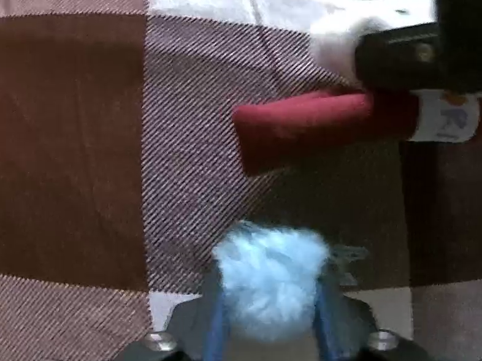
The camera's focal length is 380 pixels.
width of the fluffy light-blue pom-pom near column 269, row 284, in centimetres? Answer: 2.8 centimetres
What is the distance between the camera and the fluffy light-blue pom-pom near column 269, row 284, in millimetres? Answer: 106 millimetres
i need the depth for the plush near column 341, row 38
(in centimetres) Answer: 12.2 centimetres
